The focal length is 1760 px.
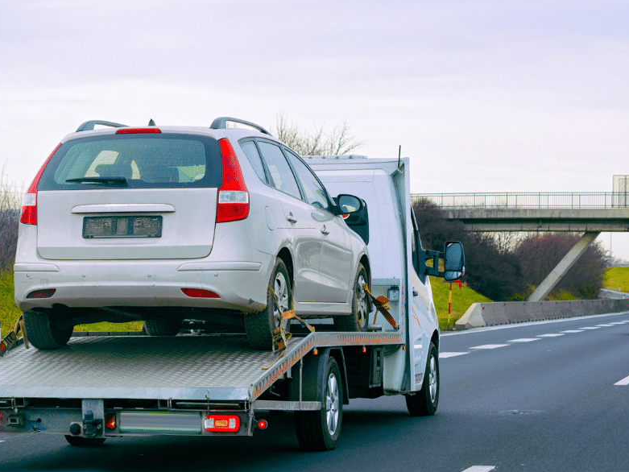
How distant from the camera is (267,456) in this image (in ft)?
41.7

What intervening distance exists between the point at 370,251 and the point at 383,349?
51.4 inches

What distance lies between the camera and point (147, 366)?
11.4 meters

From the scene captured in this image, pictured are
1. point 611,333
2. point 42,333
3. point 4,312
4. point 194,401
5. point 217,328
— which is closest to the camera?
point 194,401

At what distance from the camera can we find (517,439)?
14400 millimetres

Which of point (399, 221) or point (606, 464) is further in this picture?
point (399, 221)

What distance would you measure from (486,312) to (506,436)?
44581 millimetres

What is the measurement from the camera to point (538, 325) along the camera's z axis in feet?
203

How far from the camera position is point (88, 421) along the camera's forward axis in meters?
10.6

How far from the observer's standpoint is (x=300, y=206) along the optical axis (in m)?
13.0

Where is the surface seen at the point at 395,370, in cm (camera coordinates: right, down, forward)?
(72, 121, 1580)

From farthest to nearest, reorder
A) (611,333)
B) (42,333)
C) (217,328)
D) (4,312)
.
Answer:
(611,333), (4,312), (217,328), (42,333)

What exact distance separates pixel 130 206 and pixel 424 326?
6512mm

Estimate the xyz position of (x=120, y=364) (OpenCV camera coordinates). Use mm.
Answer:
(-1279, 847, 11568)

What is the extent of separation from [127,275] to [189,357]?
3.57ft

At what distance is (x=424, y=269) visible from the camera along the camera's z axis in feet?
58.1

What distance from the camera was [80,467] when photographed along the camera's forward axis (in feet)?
38.8

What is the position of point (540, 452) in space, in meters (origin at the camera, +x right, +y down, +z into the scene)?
(1.70, 1.62, 13.21)

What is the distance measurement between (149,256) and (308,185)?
341 cm

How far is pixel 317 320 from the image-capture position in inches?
609

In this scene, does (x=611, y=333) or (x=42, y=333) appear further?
(x=611, y=333)

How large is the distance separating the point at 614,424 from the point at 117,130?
646 cm
